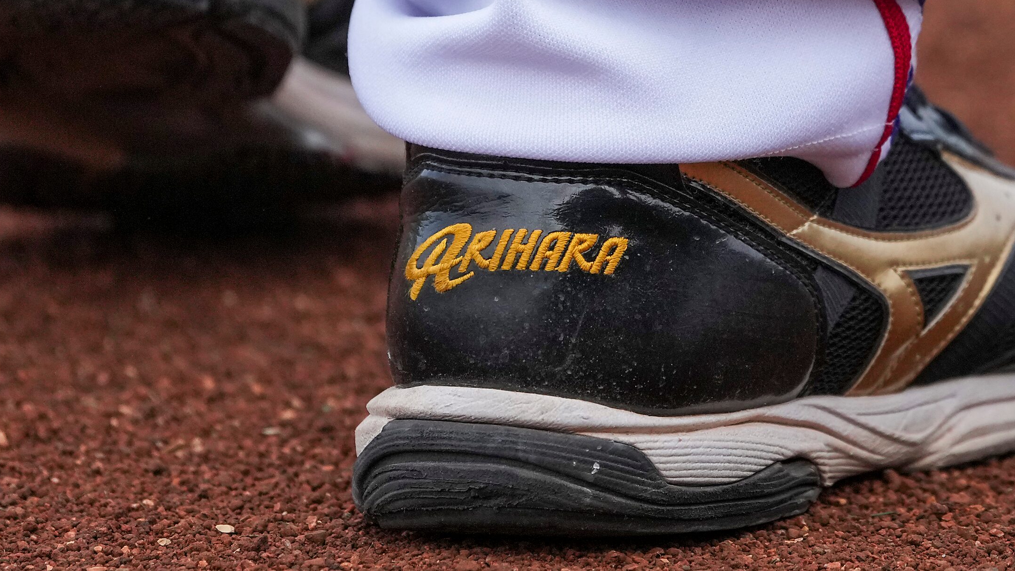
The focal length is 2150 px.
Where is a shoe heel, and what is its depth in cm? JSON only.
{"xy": [552, 484], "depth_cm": 44.7}
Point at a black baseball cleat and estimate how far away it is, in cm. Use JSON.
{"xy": [730, 334], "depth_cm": 47.0}
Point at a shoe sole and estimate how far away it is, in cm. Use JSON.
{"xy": [697, 452], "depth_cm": 46.5}
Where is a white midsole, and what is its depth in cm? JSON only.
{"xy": [816, 420], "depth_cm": 49.0}
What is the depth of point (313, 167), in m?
0.69
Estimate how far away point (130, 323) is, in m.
0.64
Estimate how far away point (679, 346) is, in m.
0.47
